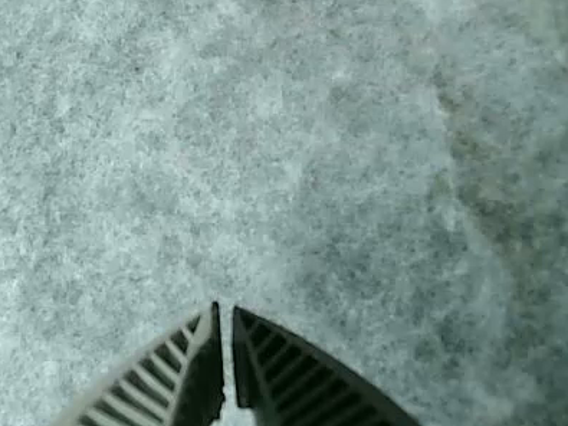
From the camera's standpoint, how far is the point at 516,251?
0.447 feet

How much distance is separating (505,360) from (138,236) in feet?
0.299

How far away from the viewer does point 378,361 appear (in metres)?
0.143

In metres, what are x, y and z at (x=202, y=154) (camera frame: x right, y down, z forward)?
(-0.020, -0.014, 0.159)

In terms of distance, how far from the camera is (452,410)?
138mm

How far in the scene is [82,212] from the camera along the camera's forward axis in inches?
6.77

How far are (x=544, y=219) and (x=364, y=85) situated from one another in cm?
4.9

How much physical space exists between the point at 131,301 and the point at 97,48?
6.9cm

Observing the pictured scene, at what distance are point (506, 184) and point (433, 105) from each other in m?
0.023

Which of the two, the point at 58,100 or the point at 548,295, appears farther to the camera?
the point at 58,100

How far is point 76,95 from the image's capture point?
0.177 meters

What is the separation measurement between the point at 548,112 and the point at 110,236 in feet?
0.355

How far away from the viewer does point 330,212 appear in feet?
0.491

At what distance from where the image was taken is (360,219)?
14.7 centimetres

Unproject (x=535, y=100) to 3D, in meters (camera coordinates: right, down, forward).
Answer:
(0.052, -0.023, 0.138)

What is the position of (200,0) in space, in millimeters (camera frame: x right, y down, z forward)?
(-21, -54, 166)

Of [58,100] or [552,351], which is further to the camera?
[58,100]

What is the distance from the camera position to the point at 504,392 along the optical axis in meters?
0.135

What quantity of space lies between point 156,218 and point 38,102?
2.00 inches

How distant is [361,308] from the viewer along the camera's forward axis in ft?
0.478
